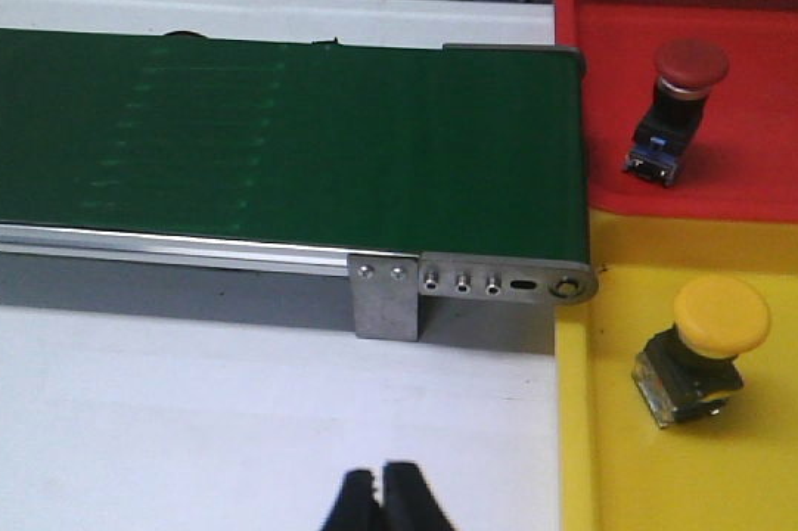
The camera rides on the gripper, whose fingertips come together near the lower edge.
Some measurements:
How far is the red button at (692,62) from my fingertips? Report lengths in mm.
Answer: It's 357 millimeters.
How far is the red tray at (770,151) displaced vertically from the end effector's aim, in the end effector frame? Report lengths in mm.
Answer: 13 millimeters up.
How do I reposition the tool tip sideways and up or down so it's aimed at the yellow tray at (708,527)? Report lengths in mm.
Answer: I'd say 144 millimeters right and 127 millimeters down.
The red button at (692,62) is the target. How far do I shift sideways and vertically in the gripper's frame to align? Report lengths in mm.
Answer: The in-plane displacement from the gripper axis to the red button at (692,62) amounts to 162 millimeters right and 65 millimeters up.
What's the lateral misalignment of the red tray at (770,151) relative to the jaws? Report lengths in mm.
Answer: Roughly 239 millimeters right.
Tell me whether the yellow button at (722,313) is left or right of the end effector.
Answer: Right!
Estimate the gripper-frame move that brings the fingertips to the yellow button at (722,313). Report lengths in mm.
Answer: Shift 137 millimeters right, 29 millimeters down and 183 millimeters forward.
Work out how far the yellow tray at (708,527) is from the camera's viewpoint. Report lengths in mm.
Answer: It's about 324 millimeters away.
